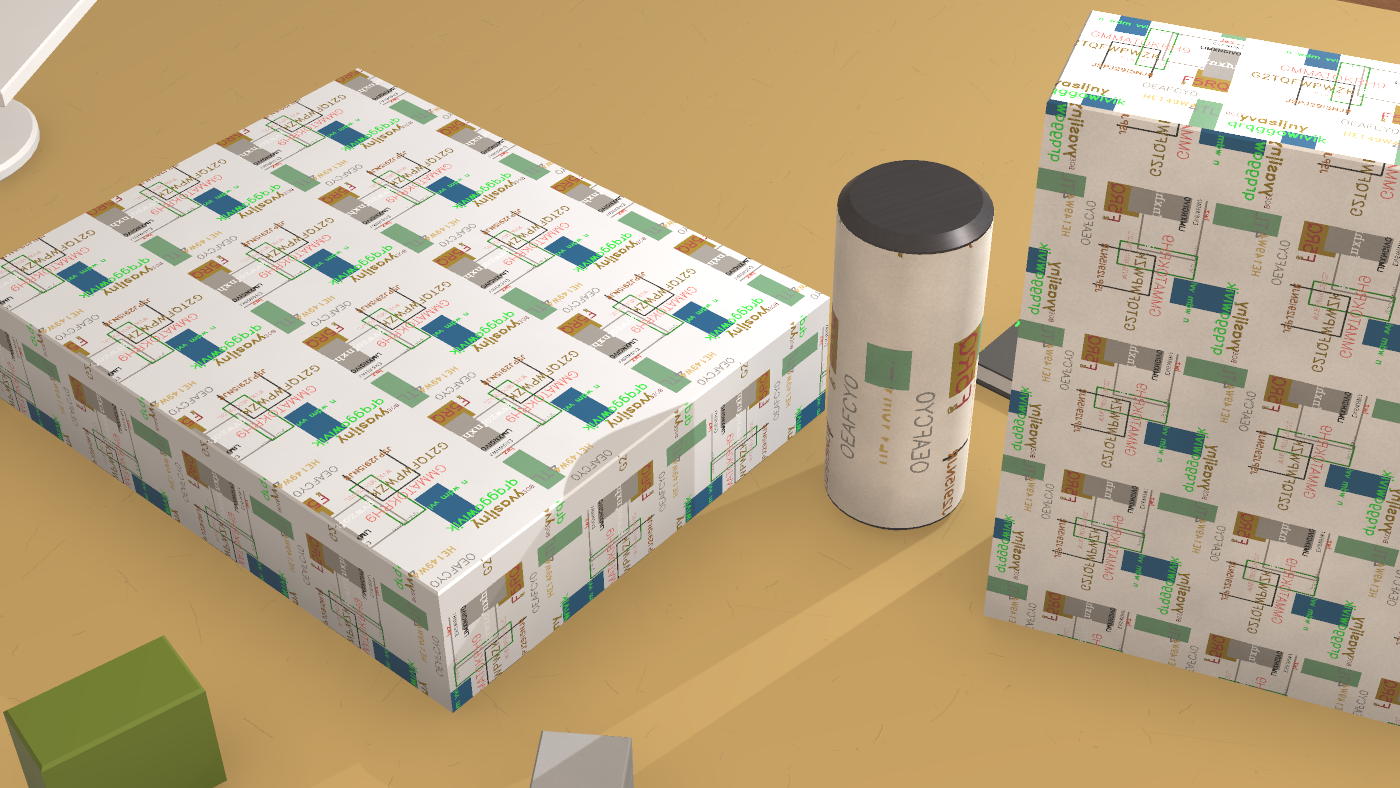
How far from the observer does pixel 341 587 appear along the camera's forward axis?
68.5 centimetres

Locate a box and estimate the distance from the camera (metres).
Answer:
(409, 371), 0.727 metres

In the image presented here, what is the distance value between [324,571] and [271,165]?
218mm

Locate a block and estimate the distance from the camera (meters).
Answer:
(121,727), 0.615 meters

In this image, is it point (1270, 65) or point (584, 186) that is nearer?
point (1270, 65)

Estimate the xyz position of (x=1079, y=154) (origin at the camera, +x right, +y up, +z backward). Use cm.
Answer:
(11.0, 6.9, -58.2)

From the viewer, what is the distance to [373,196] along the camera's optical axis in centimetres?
81.4

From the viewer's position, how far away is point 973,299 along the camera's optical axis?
68.3 centimetres

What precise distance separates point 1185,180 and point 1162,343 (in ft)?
0.194

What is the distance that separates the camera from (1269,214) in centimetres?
57.1

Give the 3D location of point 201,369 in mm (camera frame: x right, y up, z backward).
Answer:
(-181, 9, -729)

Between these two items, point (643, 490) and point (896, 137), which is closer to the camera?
point (643, 490)

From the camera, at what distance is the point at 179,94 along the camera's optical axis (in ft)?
3.231

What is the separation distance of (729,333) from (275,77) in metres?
0.363

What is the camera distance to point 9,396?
0.798m

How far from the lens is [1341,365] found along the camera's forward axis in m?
0.593

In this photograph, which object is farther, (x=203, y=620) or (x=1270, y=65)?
(x=203, y=620)

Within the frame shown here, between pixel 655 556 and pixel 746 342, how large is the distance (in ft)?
0.280

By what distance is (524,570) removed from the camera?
675mm
